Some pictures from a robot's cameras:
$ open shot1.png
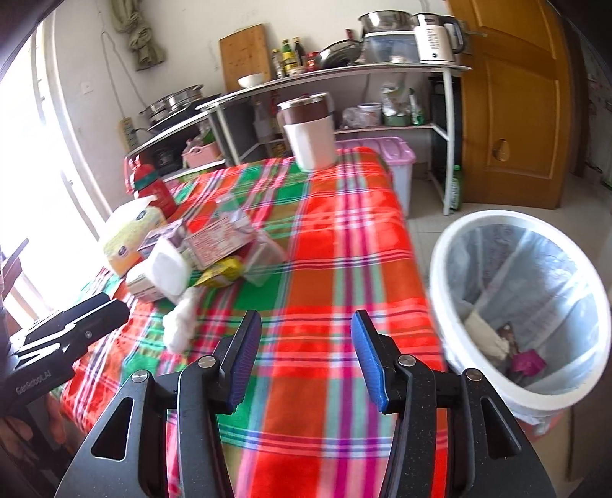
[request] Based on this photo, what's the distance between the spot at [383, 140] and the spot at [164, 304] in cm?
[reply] Around 117.3 centimetres.
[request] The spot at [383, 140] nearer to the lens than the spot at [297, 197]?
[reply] Nope.
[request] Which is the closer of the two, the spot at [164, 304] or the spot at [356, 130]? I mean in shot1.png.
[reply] Should be the spot at [164, 304].
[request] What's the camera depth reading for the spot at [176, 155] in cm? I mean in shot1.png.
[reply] Its depth is about 116.9 centimetres.
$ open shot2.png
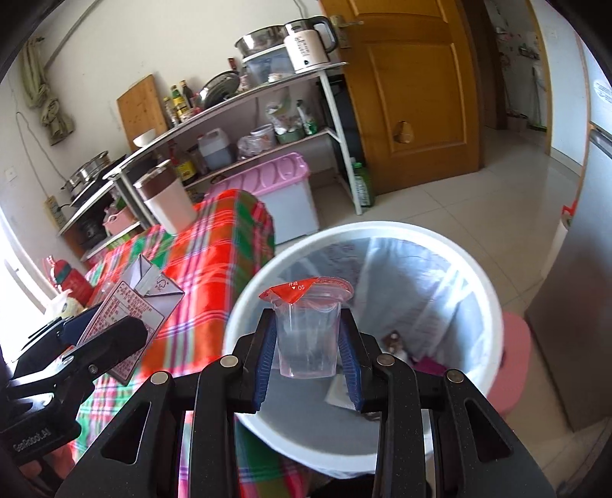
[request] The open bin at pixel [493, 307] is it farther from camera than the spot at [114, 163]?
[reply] Nope.
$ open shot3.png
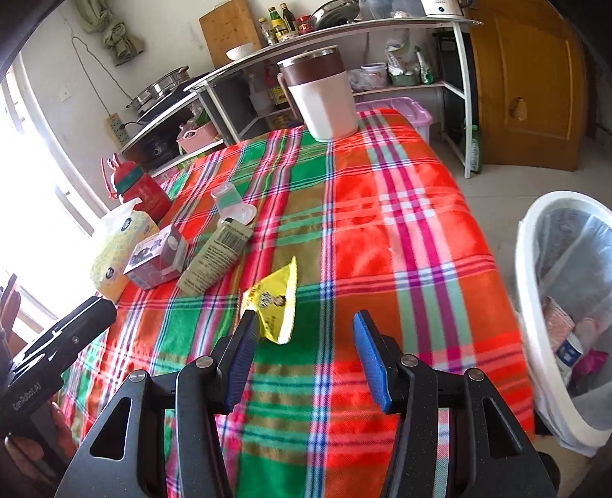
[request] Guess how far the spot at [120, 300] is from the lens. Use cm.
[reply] 25.1 centimetres, roughly.
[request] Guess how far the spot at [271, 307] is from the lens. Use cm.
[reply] Somewhere near 13.7 centimetres.
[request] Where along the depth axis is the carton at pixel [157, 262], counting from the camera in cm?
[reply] Somewhere near 20.8 centimetres.
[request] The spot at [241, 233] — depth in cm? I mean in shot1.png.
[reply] The spot at [241, 233] sits about 23.4 centimetres away.
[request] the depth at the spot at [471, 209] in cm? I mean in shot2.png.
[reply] Roughly 93.1 centimetres from the viewpoint.
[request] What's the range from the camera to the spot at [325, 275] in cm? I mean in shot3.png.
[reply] Around 16.7 centimetres.
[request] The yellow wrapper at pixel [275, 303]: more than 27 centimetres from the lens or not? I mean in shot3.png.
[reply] Nope.
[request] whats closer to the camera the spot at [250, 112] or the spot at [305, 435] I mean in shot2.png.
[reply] The spot at [305, 435], I think.
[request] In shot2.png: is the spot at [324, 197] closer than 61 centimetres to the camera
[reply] Nope.
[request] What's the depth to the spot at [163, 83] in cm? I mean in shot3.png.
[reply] That's 78.2 centimetres.
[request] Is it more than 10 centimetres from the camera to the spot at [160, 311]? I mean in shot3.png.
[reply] Yep.
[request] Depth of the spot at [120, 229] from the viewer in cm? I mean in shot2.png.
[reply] Roughly 95.7 centimetres from the viewpoint.
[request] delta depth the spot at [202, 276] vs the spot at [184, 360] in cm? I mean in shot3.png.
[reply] 2.9 centimetres farther.
